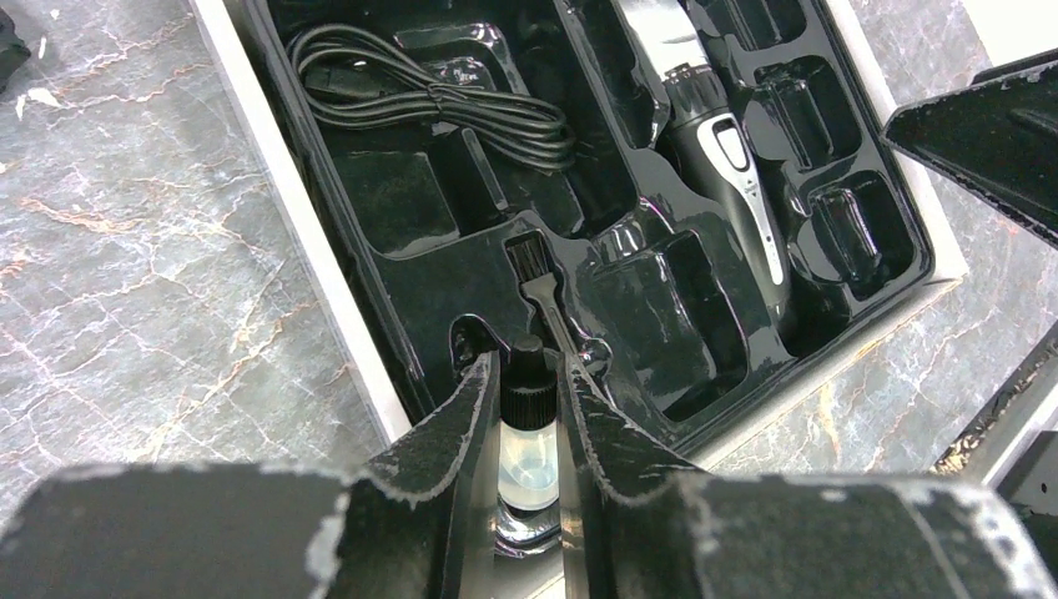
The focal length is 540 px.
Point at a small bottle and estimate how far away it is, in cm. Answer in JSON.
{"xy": [527, 379], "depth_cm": 13.1}
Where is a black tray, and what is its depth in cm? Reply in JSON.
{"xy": [424, 200], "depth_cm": 20.9}
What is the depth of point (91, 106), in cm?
18.0
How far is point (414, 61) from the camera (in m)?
0.21
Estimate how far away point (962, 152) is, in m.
0.17
